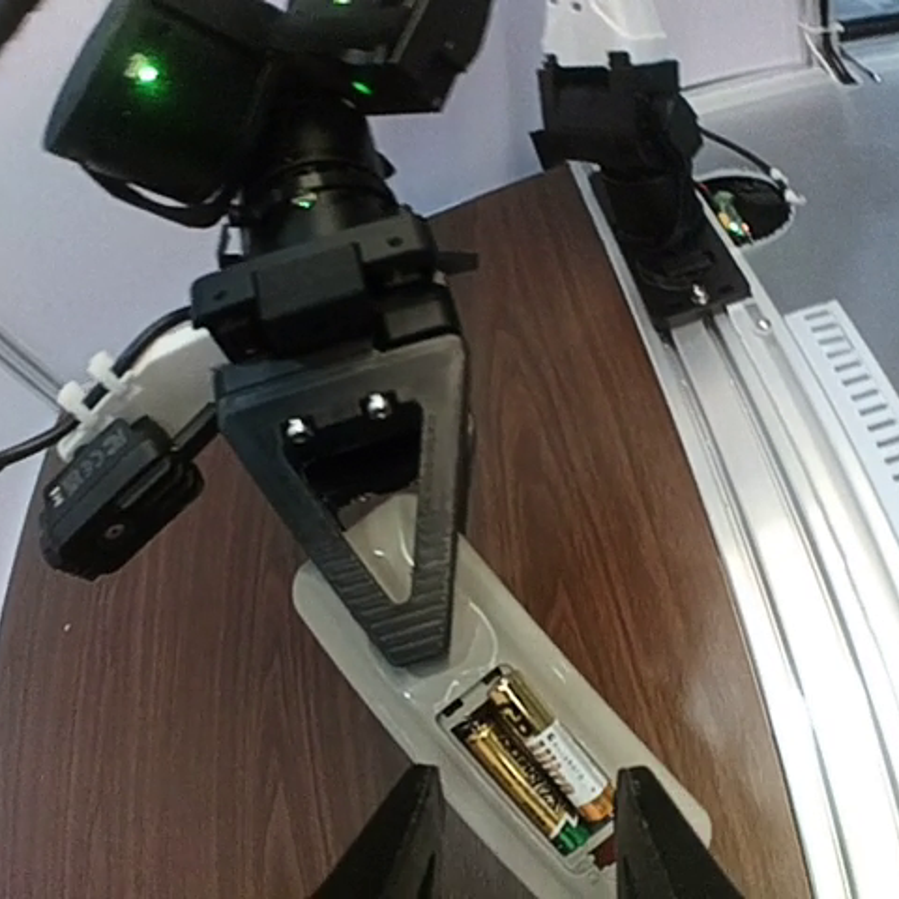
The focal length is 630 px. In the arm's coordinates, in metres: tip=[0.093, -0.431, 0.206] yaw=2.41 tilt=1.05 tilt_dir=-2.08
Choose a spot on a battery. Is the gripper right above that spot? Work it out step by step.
Battery: pixel (508, 763)
Where the gripper would land: (608, 806)
Offset right in the image ≈ -0.023 m
Offset up in the image ≈ 0.010 m
Image right, in the arm's axes = (cos(yaw), sin(yaw)) = (cos(2.41), sin(2.41)) = (-0.744, 0.668)
Image up, in the arm's axes = (-sin(yaw), cos(yaw)) = (-0.668, -0.744)
Move = offset right × image right + offset up × image up = -0.023 × (-0.744, 0.668) + 0.010 × (-0.668, -0.744) = (0.010, -0.023) m
Goal = tip + move = (0.093, -0.431) + (0.010, -0.023) = (0.103, -0.454) m
Distance to move = √(0.010² + (-0.023)²) = 0.025 m
Lined up (within 0.02 m)? 0.025 ≥ 0.02, so no
